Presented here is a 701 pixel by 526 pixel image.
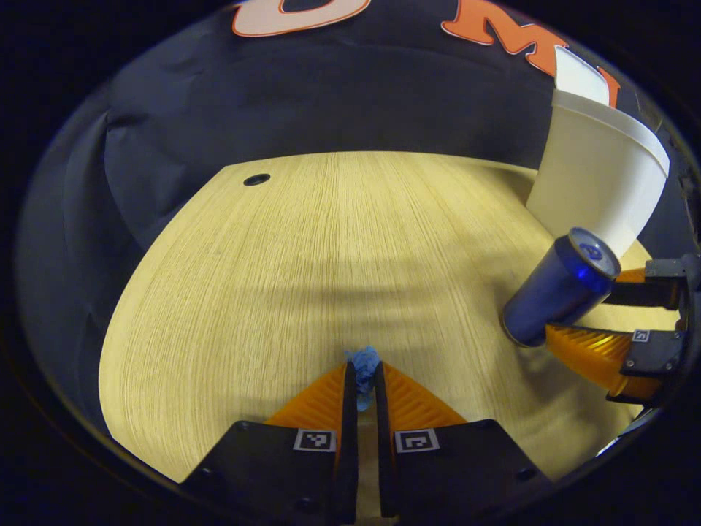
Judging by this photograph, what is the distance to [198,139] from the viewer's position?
0.391 m

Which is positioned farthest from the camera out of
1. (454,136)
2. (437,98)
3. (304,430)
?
(454,136)

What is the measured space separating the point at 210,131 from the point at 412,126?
452 mm

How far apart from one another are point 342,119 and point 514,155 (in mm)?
427

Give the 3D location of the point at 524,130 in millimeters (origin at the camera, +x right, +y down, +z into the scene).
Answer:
(410, -371, 356)

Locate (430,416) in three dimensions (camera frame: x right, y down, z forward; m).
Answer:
(0.030, 0.067, 0.068)

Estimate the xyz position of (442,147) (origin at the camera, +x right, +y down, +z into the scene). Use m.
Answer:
(0.203, -0.300, 0.439)

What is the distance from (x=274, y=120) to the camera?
392 millimetres

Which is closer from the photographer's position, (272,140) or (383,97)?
(383,97)

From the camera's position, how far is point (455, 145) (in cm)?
43.0

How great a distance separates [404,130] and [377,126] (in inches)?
2.36

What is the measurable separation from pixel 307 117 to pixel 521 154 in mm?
519

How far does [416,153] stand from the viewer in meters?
0.461

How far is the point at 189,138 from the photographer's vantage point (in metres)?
0.379

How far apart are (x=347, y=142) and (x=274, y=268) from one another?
371 millimetres

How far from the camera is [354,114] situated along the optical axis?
389mm

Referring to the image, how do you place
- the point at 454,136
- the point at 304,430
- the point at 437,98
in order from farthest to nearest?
the point at 454,136 > the point at 437,98 > the point at 304,430

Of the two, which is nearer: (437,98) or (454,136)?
(437,98)

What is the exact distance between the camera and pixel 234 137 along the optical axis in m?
0.410

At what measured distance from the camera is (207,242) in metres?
0.283

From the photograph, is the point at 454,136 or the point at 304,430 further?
the point at 454,136

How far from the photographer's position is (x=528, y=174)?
1.417 ft

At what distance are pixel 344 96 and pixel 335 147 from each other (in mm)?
135
